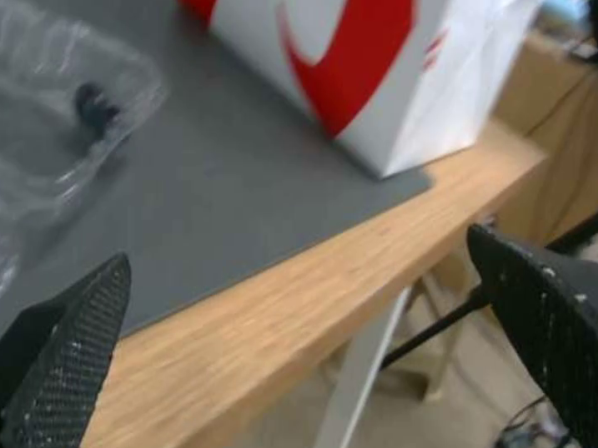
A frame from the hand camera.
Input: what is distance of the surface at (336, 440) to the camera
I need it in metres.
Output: Approx. 0.852 m.
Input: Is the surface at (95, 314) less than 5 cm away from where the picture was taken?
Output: No.
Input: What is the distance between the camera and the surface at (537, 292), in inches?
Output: Approx. 3.7 in.
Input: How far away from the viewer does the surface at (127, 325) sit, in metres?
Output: Approx. 0.140 m.
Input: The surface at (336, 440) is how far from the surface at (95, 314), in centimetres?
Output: Approx. 83.3 cm.
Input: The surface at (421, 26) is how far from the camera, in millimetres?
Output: Approx. 270 mm.
